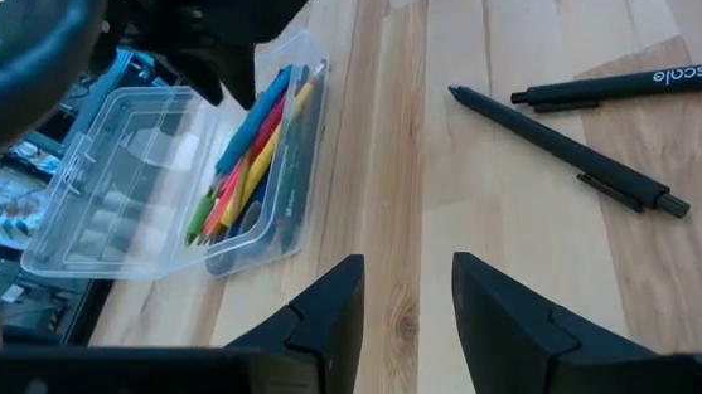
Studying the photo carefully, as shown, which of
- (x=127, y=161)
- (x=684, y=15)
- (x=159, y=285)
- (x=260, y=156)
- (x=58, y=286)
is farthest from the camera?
(x=58, y=286)

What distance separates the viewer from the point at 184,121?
52.0cm

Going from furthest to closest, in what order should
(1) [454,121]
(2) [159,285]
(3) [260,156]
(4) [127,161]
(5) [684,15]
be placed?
(4) [127,161], (2) [159,285], (3) [260,156], (1) [454,121], (5) [684,15]

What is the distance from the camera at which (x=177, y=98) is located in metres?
0.48

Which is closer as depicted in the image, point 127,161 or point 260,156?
point 260,156

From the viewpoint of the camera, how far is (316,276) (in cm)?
25.3

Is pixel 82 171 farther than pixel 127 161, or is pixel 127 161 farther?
pixel 127 161

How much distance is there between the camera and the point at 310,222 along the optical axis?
0.928 ft

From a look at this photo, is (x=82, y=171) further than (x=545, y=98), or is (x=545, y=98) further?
(x=82, y=171)

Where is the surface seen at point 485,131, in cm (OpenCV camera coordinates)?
(7.4, -3.6, 22.1)

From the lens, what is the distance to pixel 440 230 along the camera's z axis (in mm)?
210

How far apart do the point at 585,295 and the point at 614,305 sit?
0.034 feet

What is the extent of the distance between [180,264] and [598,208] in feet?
0.97

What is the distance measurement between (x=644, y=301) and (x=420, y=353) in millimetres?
93

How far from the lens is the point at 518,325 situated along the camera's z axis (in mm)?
66

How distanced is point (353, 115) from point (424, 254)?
142 millimetres

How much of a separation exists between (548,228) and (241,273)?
0.22m

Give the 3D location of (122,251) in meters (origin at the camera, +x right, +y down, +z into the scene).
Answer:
(-0.234, 0.056, 0.430)

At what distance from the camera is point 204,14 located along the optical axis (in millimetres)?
215

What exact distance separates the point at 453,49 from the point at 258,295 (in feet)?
0.70

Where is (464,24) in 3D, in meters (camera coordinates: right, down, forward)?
(0.078, -0.118, 0.276)

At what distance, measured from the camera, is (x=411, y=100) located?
27.5cm

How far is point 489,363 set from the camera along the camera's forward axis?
7.9 centimetres
